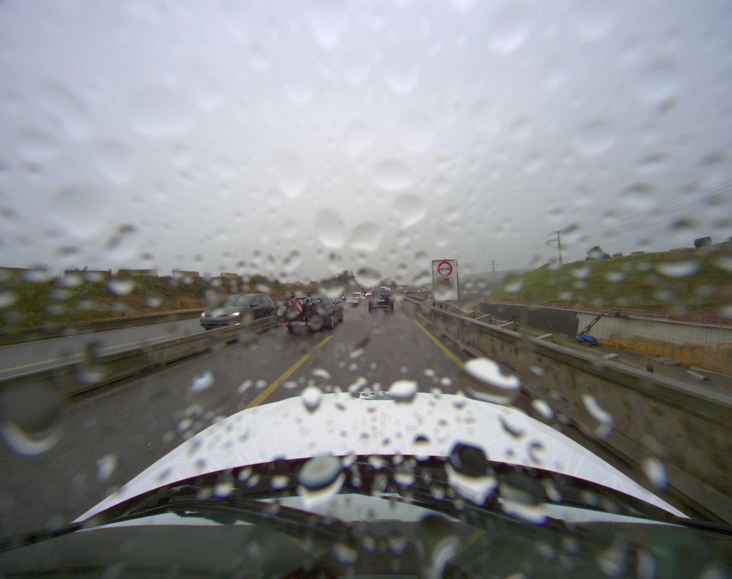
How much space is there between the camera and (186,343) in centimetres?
670

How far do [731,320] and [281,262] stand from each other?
154 feet

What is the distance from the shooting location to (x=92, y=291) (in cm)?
2006

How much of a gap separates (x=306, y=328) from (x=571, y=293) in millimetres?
82631

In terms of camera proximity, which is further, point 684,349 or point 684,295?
point 684,295

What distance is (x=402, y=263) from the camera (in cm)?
1378

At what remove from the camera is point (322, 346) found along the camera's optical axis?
9416mm

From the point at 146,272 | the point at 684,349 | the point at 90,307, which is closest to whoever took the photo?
the point at 90,307

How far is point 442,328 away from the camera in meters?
9.46

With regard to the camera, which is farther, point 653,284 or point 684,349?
point 653,284

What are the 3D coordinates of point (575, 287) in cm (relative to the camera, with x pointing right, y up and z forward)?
(5429, -4, 7255)

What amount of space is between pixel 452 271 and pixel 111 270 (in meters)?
30.4

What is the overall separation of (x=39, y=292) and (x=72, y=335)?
10148 mm

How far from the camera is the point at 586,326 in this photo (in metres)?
54.3

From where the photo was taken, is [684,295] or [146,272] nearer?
[146,272]

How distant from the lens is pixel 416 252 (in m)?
13.6

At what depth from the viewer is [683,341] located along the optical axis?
35015 millimetres

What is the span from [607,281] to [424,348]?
71.7 m

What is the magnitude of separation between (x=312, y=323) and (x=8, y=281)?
22423mm

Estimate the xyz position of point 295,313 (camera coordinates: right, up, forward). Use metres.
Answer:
(-2.54, -0.86, 9.24)

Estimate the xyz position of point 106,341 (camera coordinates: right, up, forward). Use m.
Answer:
(-8.85, -1.75, 9.17)

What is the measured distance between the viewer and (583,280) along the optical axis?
7362 cm

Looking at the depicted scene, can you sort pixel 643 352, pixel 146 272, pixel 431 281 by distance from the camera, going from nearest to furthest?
pixel 431 281, pixel 146 272, pixel 643 352
